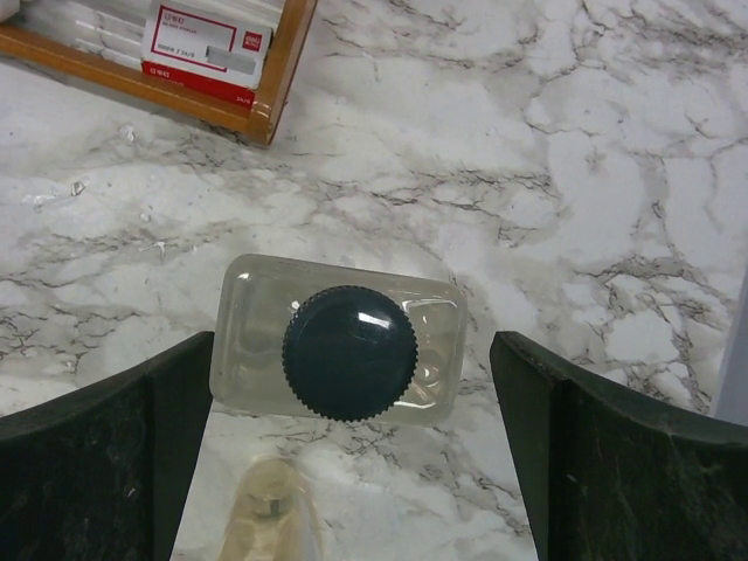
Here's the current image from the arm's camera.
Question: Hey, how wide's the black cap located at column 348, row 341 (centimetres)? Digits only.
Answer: 3.4

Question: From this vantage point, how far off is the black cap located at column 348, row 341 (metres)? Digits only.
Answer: 0.117

